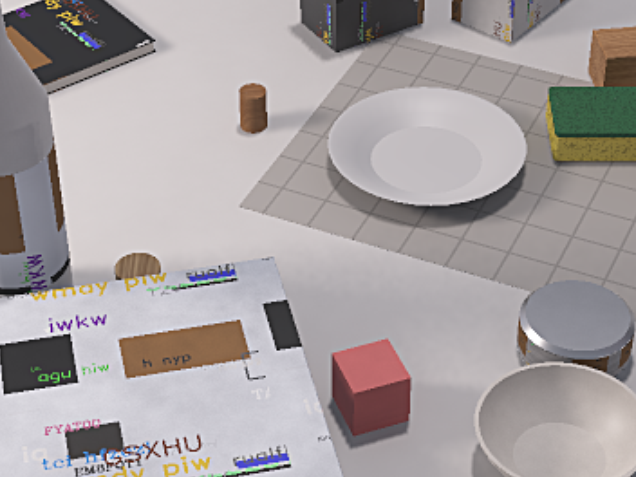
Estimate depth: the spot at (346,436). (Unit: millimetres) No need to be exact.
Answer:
1166
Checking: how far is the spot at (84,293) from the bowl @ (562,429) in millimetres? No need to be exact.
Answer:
357
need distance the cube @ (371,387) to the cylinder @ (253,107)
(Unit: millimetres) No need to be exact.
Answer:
369
